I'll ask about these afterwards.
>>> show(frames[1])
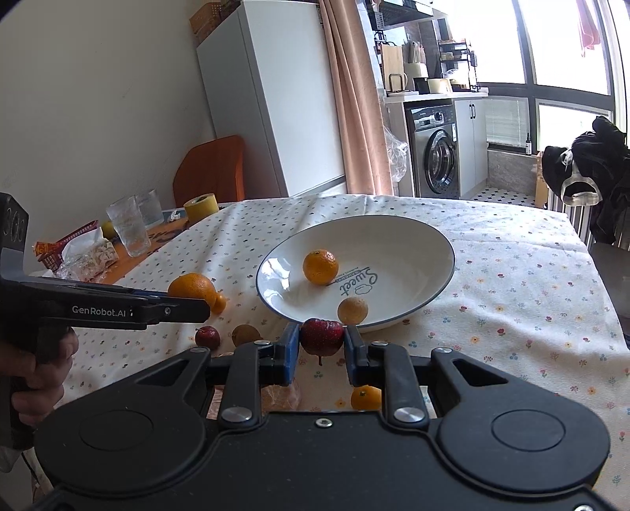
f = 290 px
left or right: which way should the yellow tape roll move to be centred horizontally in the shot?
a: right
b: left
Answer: a
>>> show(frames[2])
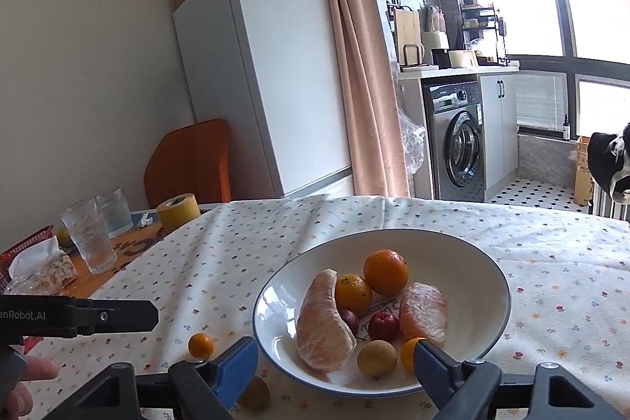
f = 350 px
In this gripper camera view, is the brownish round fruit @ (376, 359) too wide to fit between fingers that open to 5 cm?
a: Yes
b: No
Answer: b
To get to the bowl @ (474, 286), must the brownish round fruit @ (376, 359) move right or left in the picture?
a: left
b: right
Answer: b
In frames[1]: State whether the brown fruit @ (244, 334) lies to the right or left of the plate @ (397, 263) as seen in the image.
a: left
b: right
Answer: a
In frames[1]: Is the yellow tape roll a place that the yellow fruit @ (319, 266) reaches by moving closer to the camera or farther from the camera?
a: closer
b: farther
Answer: b
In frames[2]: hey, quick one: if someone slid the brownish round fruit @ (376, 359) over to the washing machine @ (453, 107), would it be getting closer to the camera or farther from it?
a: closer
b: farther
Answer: b
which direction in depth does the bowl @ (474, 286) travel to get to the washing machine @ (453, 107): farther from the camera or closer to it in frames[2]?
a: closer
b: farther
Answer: b
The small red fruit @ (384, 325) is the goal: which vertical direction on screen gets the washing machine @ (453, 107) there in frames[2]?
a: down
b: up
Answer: a
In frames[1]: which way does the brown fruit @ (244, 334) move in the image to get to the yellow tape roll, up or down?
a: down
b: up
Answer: b
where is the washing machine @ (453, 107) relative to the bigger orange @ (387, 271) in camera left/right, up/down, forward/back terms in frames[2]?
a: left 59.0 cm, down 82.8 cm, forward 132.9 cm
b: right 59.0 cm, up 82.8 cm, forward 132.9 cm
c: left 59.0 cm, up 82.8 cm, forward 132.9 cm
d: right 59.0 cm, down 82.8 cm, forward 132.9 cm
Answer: b
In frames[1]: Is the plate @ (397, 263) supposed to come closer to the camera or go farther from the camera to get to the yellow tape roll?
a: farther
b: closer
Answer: a
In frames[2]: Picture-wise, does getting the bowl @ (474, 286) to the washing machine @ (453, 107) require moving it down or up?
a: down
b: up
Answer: b
